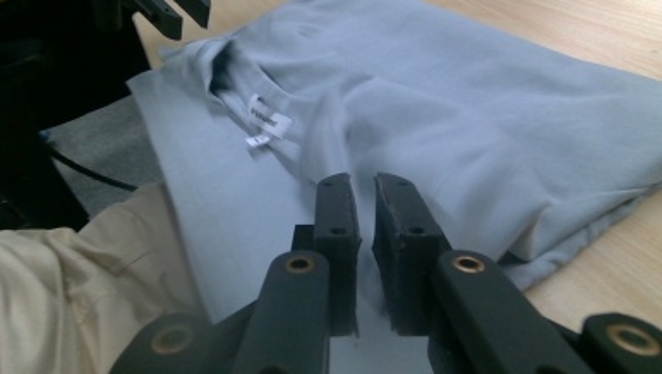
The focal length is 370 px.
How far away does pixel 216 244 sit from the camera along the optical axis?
193mm

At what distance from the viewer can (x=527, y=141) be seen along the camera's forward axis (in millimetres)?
187

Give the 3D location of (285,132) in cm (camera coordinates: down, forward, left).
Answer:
(-3.4, 23.3, 2.8)

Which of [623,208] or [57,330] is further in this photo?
[57,330]

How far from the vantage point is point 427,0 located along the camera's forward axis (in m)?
0.33

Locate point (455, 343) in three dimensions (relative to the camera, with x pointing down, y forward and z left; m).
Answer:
(0.027, 0.064, -0.021)

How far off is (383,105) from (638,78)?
13.2 centimetres

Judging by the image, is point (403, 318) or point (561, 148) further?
point (561, 148)

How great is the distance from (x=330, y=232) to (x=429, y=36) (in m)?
0.23

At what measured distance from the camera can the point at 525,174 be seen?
148 millimetres

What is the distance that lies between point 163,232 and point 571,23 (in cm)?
37.4

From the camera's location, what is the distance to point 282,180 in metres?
0.21

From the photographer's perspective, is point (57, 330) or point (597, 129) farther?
point (57, 330)

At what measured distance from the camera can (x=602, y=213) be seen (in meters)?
0.16

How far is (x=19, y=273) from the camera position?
29.1 cm

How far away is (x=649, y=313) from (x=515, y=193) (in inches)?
2.50

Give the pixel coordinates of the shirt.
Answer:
(482, 105)

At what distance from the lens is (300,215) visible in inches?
7.38
